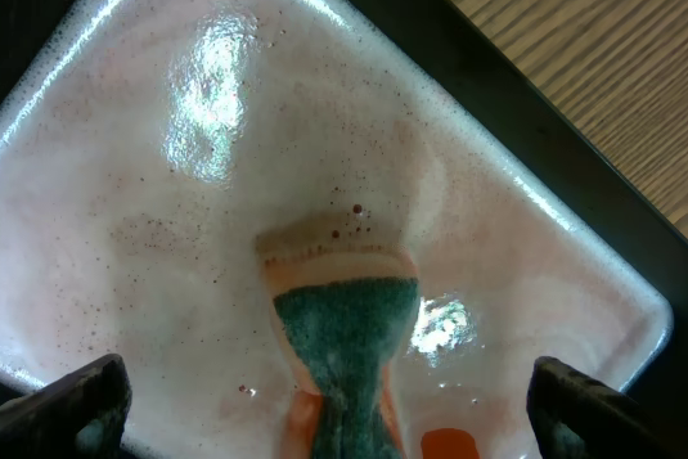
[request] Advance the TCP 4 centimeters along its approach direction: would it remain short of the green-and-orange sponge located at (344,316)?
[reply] no
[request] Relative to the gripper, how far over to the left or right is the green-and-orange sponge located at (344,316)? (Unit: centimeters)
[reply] Maybe 0.5 centimeters to the right.
